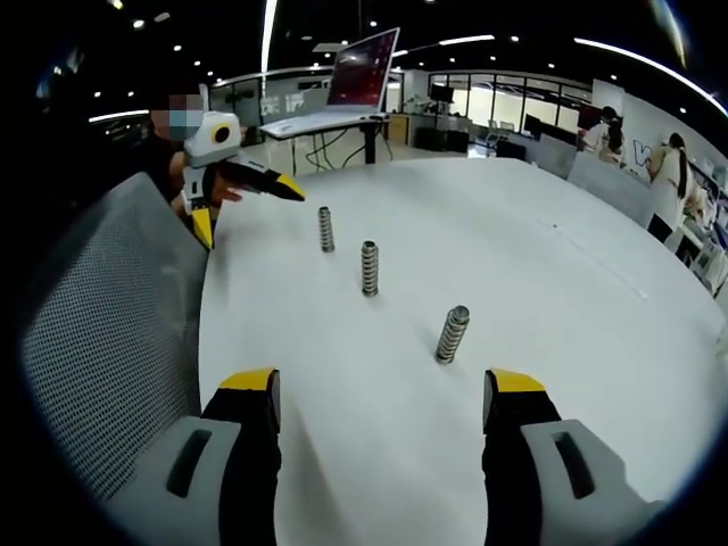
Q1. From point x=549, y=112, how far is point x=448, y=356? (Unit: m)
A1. ~5.71 m

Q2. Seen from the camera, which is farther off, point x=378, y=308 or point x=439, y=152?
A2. point x=439, y=152

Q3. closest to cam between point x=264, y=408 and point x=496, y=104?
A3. point x=264, y=408

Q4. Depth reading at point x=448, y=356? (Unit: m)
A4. ~0.18 m

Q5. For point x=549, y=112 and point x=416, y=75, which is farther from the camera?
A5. point x=416, y=75

